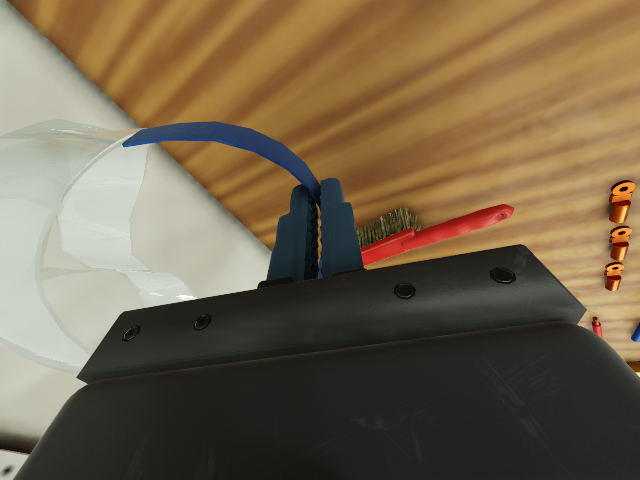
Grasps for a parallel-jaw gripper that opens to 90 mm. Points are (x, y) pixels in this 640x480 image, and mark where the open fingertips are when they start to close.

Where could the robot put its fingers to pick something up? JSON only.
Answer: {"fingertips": [[599, 277], [628, 273]]}

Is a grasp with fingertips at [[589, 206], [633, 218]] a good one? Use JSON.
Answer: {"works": true}

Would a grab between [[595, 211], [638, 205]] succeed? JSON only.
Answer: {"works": true}

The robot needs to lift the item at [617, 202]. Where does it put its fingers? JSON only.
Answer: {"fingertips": [[613, 224], [626, 172]]}

